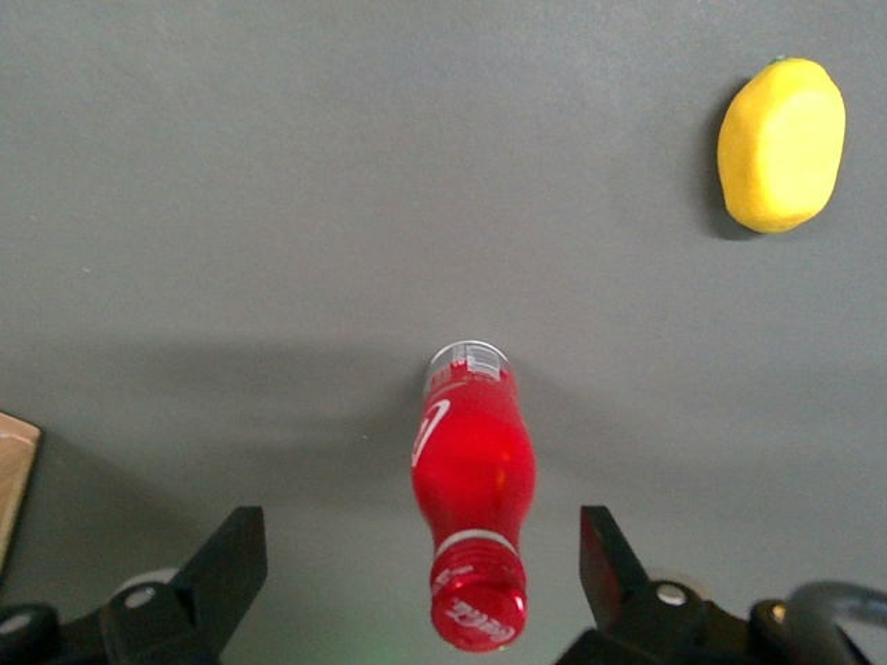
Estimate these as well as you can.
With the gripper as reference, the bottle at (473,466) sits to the right.
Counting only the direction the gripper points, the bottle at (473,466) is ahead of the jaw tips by 3 centimetres.
